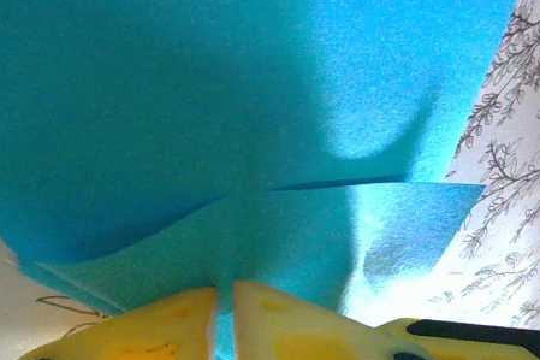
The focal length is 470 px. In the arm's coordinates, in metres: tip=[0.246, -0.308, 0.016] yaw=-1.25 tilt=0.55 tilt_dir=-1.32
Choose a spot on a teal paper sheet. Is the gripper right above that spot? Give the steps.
Teal paper sheet: pixel (208, 24)
Where the gripper would land: (219, 300)
Gap right in the picture ~ -0.002 m
Gap up in the picture ~ 0.057 m
Picture right, in the arm's axes = (cos(yaw), sin(yaw)) = (cos(-1.25), sin(-1.25)) = (0.315, -0.949)
Picture up, in the arm's axes = (-sin(yaw), cos(yaw)) = (0.949, 0.315)
Move = gap right * picture right + gap up * picture up = -0.002 * (0.315, -0.949) + 0.057 * (0.949, 0.315) = (0.053, 0.020) m
New position = tip + move = (0.246, -0.308) + (0.053, 0.020) = (0.299, -0.288) m
Distance to move = sqrt(0.053**2 + 0.020**2) = 0.057 m
Lined up (within 0.02 m)? 0.057 >= 0.02, so no
